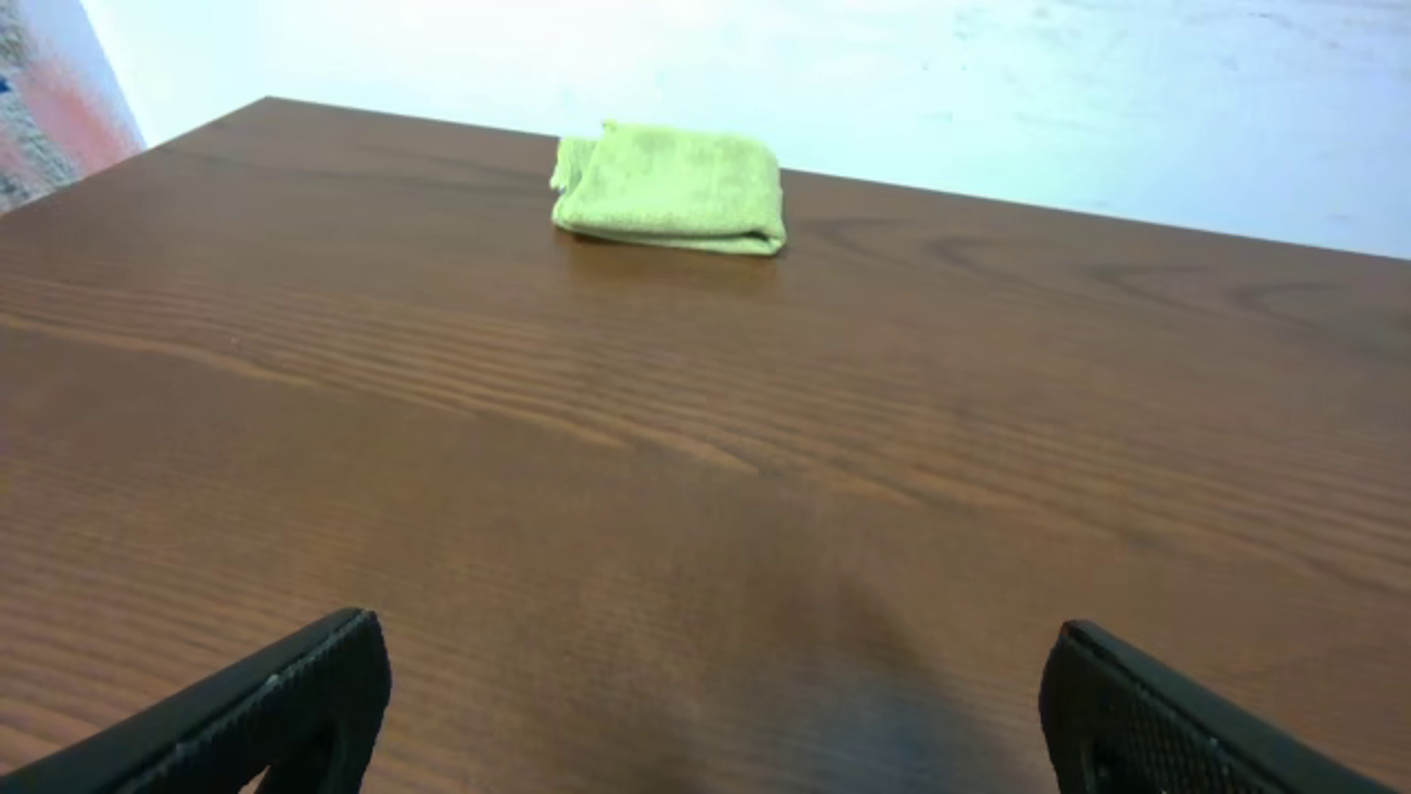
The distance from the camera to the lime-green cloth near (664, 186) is 18.6 in.
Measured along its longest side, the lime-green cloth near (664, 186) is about 6.2 in.
